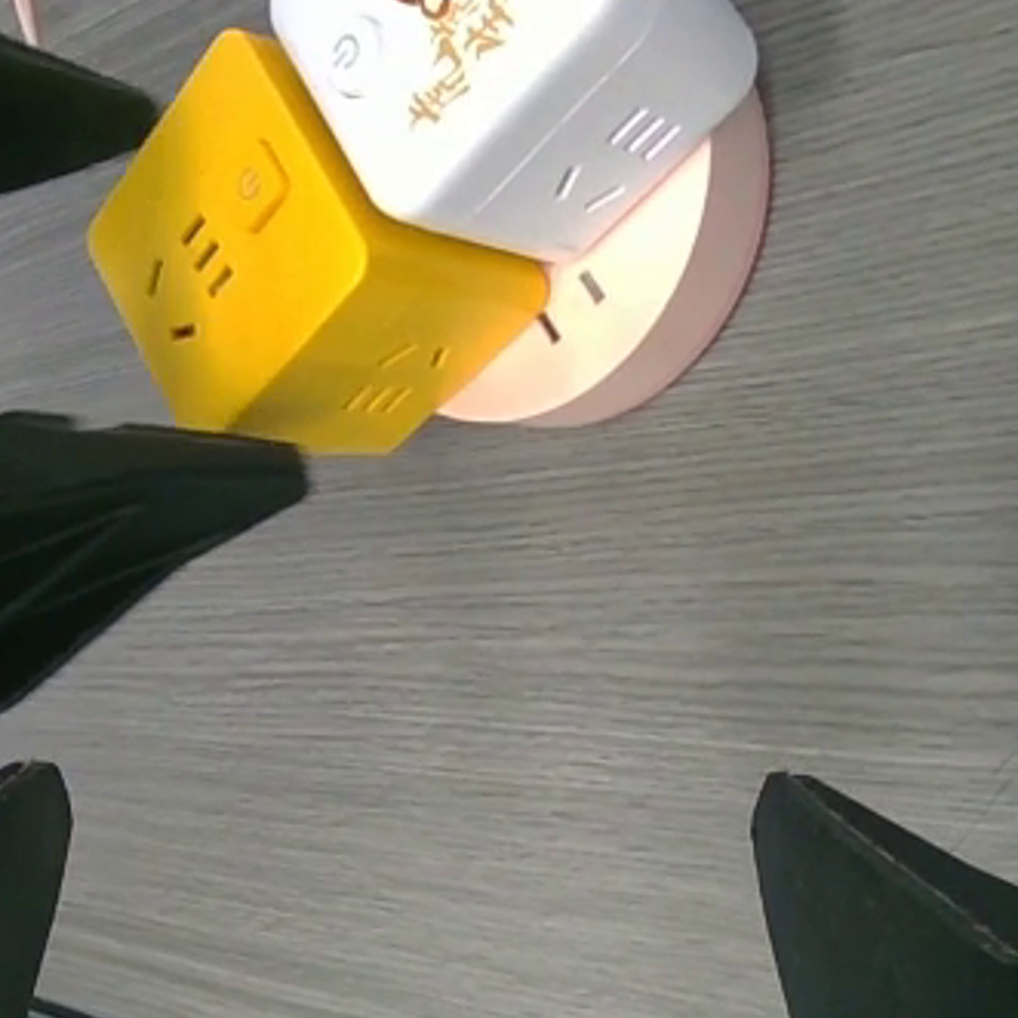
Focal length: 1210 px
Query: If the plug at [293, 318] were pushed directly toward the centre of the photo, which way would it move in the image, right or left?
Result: right
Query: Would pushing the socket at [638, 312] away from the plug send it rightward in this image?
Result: yes
